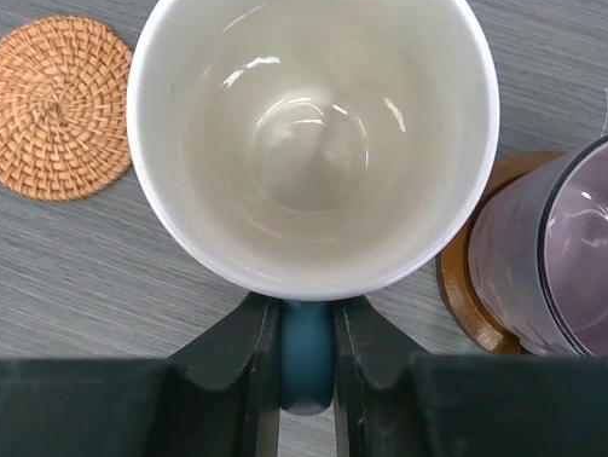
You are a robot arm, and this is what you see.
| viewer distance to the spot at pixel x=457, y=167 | 10.9cm |
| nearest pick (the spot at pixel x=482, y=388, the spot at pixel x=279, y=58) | the spot at pixel x=482, y=388 |
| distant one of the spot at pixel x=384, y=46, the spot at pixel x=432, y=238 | the spot at pixel x=384, y=46 |
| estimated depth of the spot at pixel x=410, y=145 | 13.1cm |
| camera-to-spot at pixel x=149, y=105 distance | 10.6cm |
